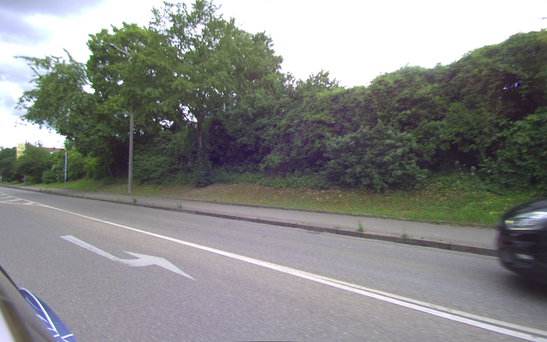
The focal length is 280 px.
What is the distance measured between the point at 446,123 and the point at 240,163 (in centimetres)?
1237

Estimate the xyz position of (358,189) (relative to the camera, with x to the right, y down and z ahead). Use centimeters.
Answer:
(388, 82, 1239)

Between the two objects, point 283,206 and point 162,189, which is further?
point 162,189

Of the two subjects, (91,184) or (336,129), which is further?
(91,184)

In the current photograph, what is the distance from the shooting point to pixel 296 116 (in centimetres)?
1548

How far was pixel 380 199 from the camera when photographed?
11.2 meters

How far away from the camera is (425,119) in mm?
10661

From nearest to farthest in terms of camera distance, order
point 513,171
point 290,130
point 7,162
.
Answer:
point 513,171
point 290,130
point 7,162

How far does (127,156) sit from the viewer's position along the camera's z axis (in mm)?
27602

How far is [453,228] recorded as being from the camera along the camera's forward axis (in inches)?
303

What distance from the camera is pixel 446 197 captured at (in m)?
10.1

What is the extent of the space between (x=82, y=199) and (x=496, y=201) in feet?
77.6

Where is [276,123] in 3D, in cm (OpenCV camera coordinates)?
(43, -266, 1681)

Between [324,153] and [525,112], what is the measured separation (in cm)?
779

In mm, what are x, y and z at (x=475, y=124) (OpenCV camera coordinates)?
(6977, -1509, 9641)

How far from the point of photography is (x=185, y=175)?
21051mm

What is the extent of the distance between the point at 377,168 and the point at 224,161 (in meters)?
11.4

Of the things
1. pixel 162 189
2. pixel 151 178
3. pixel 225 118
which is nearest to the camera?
pixel 225 118

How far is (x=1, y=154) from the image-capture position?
60.4 metres

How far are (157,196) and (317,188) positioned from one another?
457 inches

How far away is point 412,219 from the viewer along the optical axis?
8.93 m

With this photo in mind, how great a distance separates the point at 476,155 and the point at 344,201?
5.27 metres

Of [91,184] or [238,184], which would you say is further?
[91,184]
